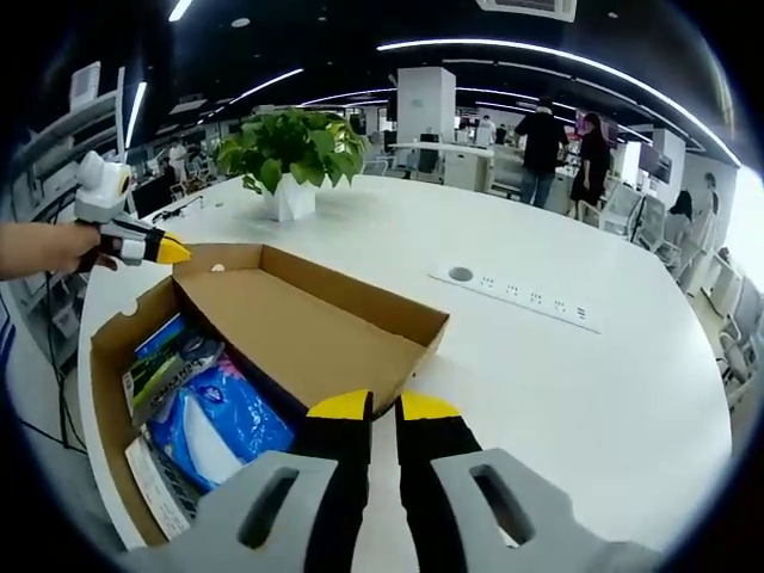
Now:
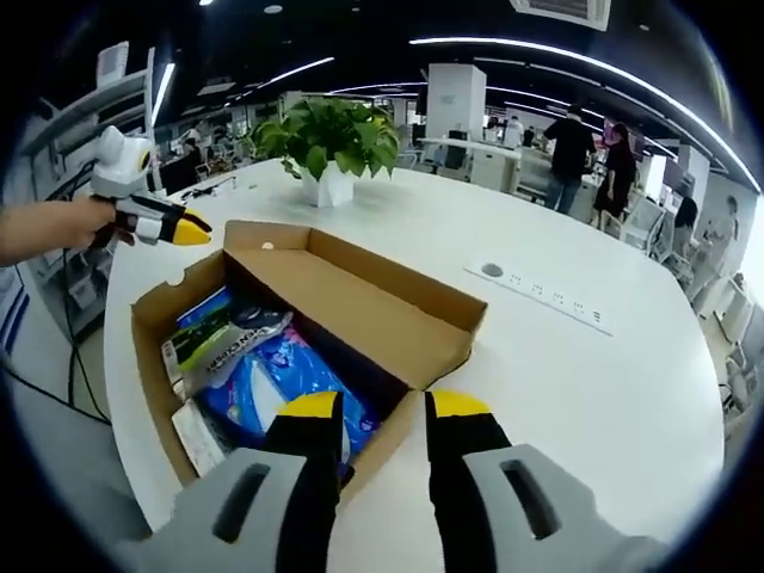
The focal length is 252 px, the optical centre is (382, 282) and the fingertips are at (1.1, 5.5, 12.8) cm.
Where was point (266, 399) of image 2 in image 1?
[203, 435]
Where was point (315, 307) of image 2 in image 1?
[257, 332]
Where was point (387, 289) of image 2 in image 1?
[341, 306]
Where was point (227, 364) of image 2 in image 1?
[167, 398]
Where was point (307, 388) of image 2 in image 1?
[242, 422]
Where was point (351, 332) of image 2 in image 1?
[295, 356]
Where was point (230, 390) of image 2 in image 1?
[171, 426]
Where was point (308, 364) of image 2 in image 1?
[243, 398]
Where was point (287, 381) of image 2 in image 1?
[221, 417]
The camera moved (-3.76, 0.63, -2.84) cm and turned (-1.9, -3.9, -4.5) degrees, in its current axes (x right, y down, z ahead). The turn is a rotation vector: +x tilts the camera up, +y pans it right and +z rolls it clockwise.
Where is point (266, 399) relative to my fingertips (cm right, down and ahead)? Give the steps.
Same point in image 1: (203, 435)
Lens distortion: too large to triangulate
Estimated depth: about 14.5 cm
Right of the camera: about -7.8 cm
Down from the camera: about 8.0 cm
From the fingertips = (right, down, depth) - fingertips = (-7.8, 8.0, 14.5) - (1.1, 5.5, 12.8) = (-8.9, 2.5, 1.7) cm
Is that point where the fingertips would close? no
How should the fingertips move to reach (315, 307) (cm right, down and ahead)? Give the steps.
Same point in image 1: (257, 332)
Lens distortion: too large to triangulate
Estimated depth: about 21.3 cm
Right of the camera: about -5.8 cm
Down from the camera: about 2.2 cm
From the fingertips = (right, down, depth) - fingertips = (-5.8, 2.2, 21.3) - (1.1, 5.5, 12.8) = (-6.9, -3.3, 8.5) cm
Is that point where the fingertips would close? no
